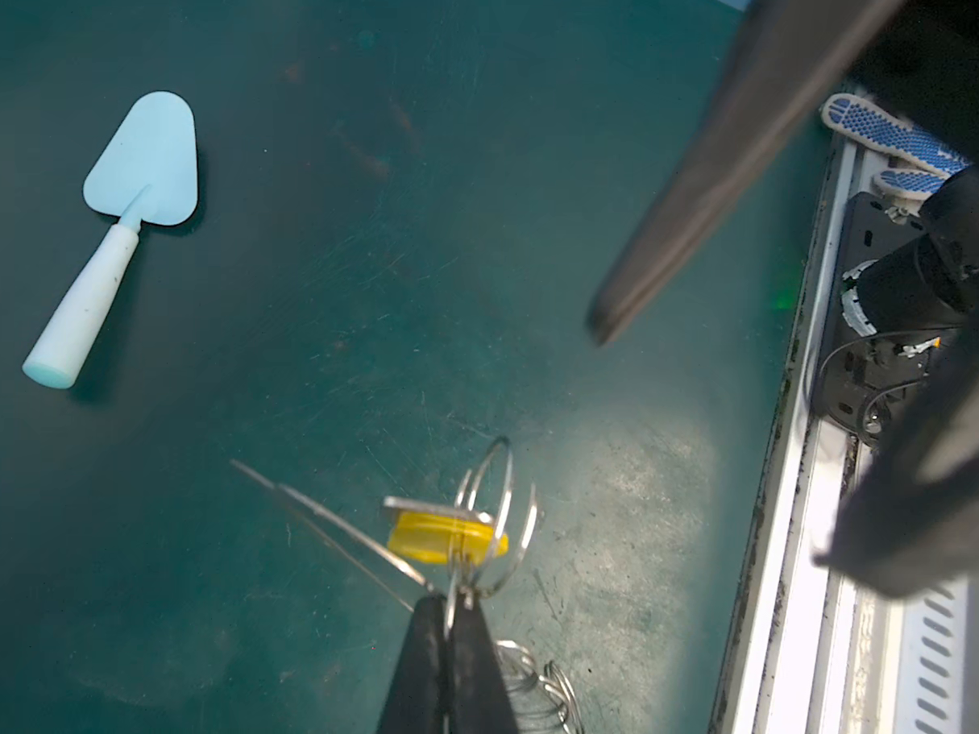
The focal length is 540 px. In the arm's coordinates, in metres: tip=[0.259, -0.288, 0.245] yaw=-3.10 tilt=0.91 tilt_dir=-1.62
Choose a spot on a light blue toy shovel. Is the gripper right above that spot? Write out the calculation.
Light blue toy shovel: at (146, 165)
Where the gripper would land: (385, 605)
Offset right in the image ≈ -0.172 m
Offset up in the image ≈ 0.251 m
Image right, in the arm's axes = (cos(yaw), sin(yaw)) = (cos(-3.10), sin(-3.10)) = (-0.999, -0.042)
Image up, in the arm's axes = (-sin(yaw), cos(yaw)) = (0.042, -0.999)
Move = offset right × image right + offset up × image up = -0.172 × (-0.999, -0.042) + 0.251 × (0.042, -0.999) = (0.182, -0.244) m
New position = tip + move = (0.259, -0.288) + (0.182, -0.244) = (0.441, -0.532) m
Distance to move = √(0.182² + (-0.244)²) = 0.304 m
Lined up (within 0.02 m)? 0.304 ≥ 0.02, so no
